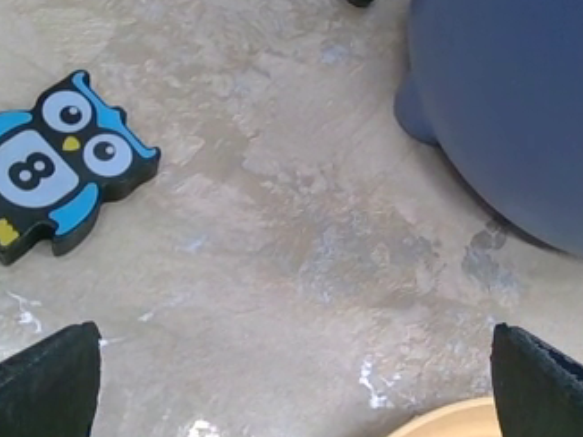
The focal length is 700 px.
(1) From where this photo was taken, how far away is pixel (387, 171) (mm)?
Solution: 316 mm
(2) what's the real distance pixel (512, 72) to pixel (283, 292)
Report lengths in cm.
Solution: 12.2 cm
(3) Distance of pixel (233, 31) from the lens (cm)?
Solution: 32.1 cm
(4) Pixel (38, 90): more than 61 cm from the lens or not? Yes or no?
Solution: no
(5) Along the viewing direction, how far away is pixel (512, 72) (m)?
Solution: 0.240 m
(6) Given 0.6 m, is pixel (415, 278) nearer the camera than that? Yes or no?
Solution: yes
